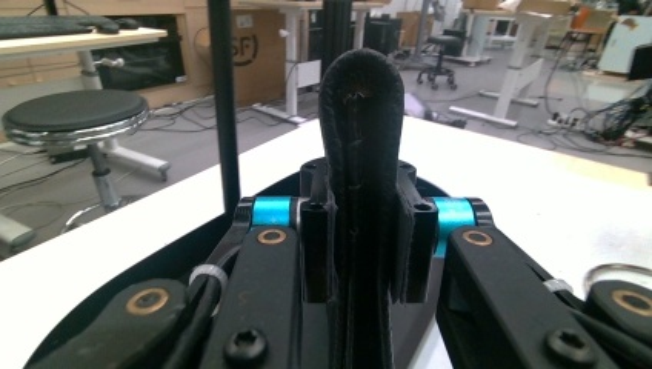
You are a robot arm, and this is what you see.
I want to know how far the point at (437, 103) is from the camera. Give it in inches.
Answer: approx. 108.6 in
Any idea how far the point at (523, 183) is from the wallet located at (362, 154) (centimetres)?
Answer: approx. 35.1 cm
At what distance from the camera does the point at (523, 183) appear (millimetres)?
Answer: approx. 364 mm
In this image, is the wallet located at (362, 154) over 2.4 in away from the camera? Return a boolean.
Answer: true
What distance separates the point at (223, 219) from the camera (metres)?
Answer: approx. 0.233 m
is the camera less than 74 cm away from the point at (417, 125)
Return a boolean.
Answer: true
